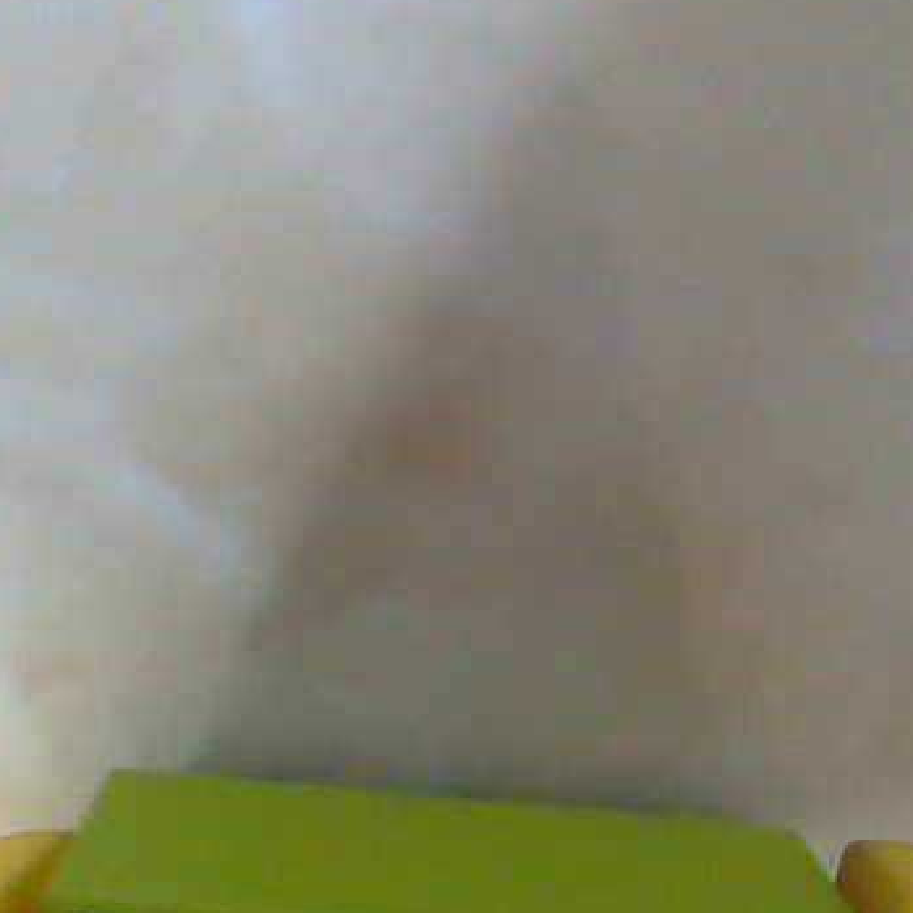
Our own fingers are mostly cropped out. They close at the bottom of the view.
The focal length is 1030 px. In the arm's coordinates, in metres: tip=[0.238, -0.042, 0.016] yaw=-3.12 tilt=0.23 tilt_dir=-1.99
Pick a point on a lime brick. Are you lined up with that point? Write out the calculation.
Lime brick: at (451, 859)
Where the gripper would land: (462, 889)
Error right in the picture: about -0.002 m
Error up in the picture: about 0.009 m
Picture right, in the arm's axes = (cos(yaw), sin(yaw)) = (cos(-3.12), sin(-3.12)) = (-1.000, -0.022)
Picture up, in the arm's axes = (-sin(yaw), cos(yaw)) = (0.022, -1.000)
Move = error right * picture right + error up * picture up = -0.002 * (-1.000, -0.022) + 0.009 * (0.022, -1.000) = (0.002, -0.009) m
Target = tip + move = (0.238, -0.042) + (0.002, -0.009) = (0.240, -0.051) m
Length of the move = sqrt(0.002^2 + (-0.009)^2) = 0.009 m
Lined up (within 0.02 m)? 0.009 < 0.02, so yes
